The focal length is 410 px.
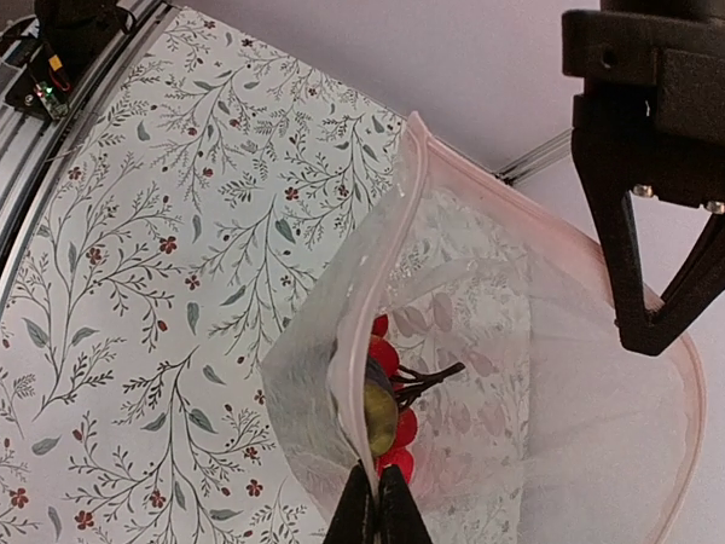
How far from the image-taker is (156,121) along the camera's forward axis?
1.341ft

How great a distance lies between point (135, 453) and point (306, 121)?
1.472 ft

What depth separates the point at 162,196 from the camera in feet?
1.287

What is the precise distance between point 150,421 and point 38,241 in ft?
0.659

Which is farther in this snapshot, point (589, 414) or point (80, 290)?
point (589, 414)

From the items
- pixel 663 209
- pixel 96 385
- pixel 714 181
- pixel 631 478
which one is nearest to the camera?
pixel 714 181

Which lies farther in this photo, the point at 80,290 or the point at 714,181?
the point at 80,290

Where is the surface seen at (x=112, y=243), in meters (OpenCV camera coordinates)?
(-0.243, -0.027, 0.351)

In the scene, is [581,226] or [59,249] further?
[581,226]

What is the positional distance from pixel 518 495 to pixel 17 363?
2.177 feet

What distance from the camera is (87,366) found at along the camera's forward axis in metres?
0.306

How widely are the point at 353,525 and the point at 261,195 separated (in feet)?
1.416

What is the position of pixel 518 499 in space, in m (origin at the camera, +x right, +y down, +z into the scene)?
(0.240, 0.352, 0.537)

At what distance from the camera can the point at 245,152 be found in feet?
1.523

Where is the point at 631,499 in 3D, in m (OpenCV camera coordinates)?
(0.363, 0.311, 0.416)

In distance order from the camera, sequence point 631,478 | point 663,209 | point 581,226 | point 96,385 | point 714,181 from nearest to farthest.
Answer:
point 714,181 → point 96,385 → point 631,478 → point 663,209 → point 581,226

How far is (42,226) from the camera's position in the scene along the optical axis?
312 millimetres

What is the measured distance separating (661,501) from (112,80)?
2.835 ft

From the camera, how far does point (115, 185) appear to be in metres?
0.365

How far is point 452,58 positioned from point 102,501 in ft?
2.386

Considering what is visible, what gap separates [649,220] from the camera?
52.1cm

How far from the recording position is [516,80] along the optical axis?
60.3cm

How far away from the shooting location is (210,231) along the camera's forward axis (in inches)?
16.26
